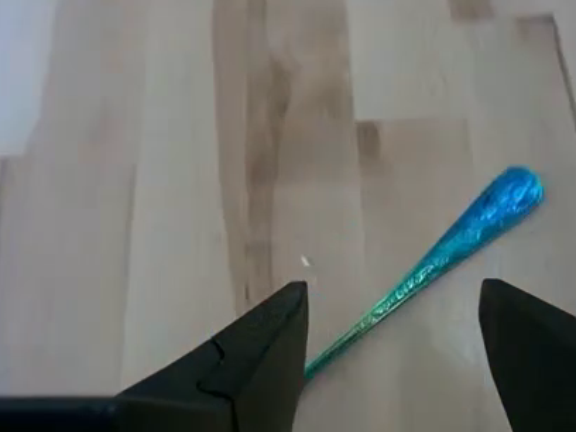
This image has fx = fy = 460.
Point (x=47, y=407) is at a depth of four centimetres.
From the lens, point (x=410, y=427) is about fourteen centimetres away.
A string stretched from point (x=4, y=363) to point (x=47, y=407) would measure sixteen centimetres.
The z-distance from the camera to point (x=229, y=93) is twenty centimetres.
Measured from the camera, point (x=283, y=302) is nine centimetres away.
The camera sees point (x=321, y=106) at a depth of nineteen centimetres.
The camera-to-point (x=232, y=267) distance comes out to seventeen centimetres.
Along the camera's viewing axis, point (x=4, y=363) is eighteen centimetres out.
